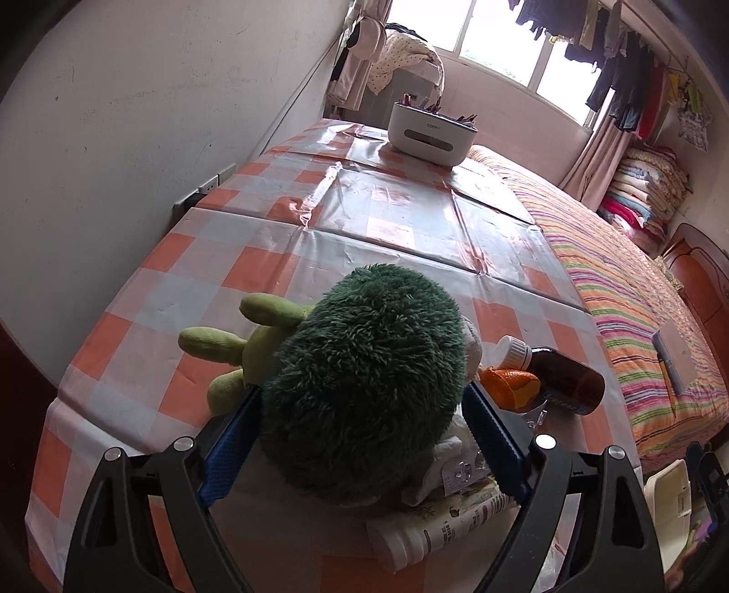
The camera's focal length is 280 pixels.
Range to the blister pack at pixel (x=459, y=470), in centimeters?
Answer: 11.5 cm.
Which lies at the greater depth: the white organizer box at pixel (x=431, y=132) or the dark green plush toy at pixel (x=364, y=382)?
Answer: The white organizer box.
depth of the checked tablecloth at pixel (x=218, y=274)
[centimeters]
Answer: 21.3 cm.
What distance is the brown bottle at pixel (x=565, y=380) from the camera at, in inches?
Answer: 7.0 in.
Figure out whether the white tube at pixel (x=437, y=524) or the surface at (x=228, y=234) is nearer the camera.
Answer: The white tube at pixel (x=437, y=524).
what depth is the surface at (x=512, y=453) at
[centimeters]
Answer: 6.6 cm.
